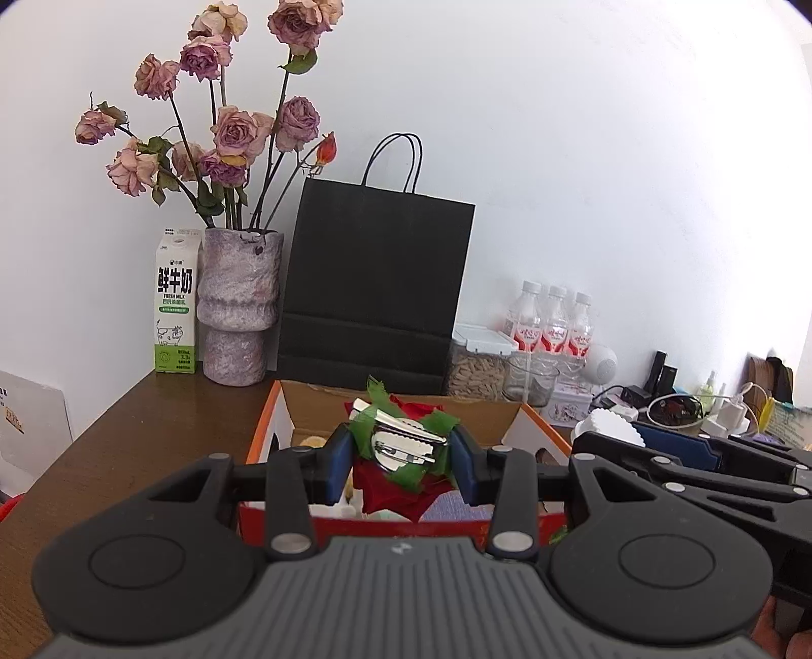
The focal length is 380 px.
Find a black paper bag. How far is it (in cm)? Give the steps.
Position in the image: (376, 266)
Endpoints: (292, 247), (461, 274)
Span in pixels = sqrt((461 - 292)^2 + (274 - 247)^2) = 171 px
Actual span: about 24.8 cm
Distance from the camera = focal length * actual span / span in pixels = 380 * 24.8 / 171 = 55.1 cm
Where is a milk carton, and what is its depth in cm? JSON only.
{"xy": [178, 250], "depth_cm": 50.1}
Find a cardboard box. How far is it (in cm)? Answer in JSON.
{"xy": [300, 410], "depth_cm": 45.2}
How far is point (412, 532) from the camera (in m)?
0.248
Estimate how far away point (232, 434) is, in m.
0.427
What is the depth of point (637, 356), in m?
0.765
